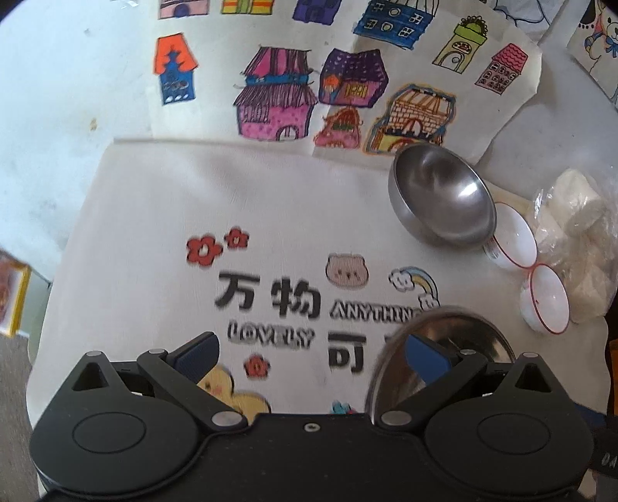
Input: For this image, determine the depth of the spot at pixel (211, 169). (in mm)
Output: approx. 278 millimetres
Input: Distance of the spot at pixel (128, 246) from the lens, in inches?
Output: approx. 9.0 inches
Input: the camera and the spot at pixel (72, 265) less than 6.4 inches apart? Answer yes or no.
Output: no
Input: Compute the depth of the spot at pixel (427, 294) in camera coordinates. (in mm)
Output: approx. 268 millimetres
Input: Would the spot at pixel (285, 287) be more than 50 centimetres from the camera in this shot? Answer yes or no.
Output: no
